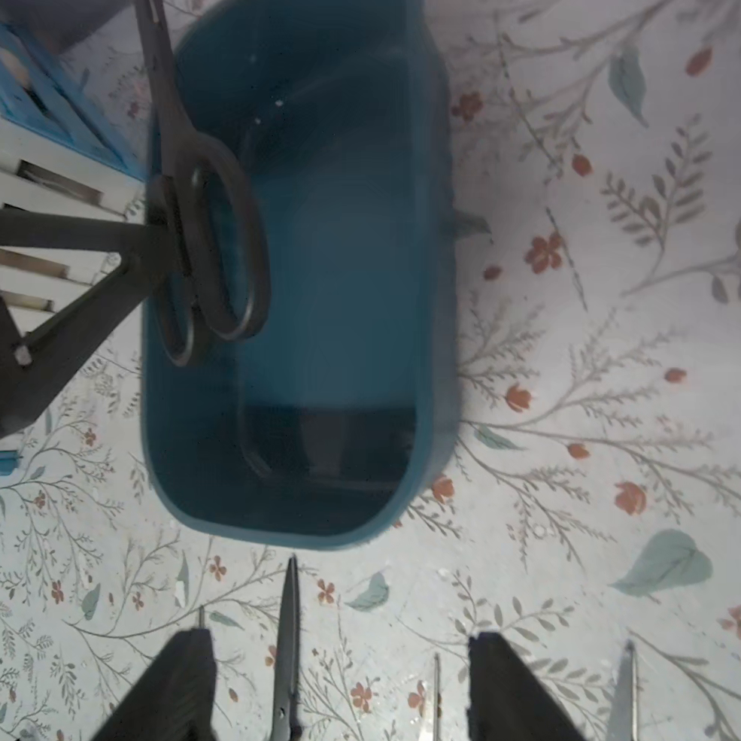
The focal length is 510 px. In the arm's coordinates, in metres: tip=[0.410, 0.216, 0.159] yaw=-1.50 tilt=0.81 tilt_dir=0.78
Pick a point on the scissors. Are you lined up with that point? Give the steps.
Scissors: pixel (173, 189)
Where the gripper would land, going straight down: (533, 539)
Offset right in the image ≈ -0.104 m
Offset up in the image ≈ 0.131 m
Image right, in the arm's axes = (cos(yaw), sin(yaw)) = (cos(-1.50), sin(-1.50)) = (0.071, -0.997)
Image up, in the arm's axes = (-sin(yaw), cos(yaw)) = (0.997, 0.071)
Move = offset right · image right + offset up · image up = -0.104 · (0.071, -0.997) + 0.131 · (0.997, 0.071) = (0.123, 0.113) m
Target = tip + move = (0.410, 0.216) + (0.123, 0.113) = (0.533, 0.329) m
Length of the move = √(0.123² + 0.113²) = 0.167 m
Lined up (within 0.02 m)? 0.167 ≥ 0.02, so no
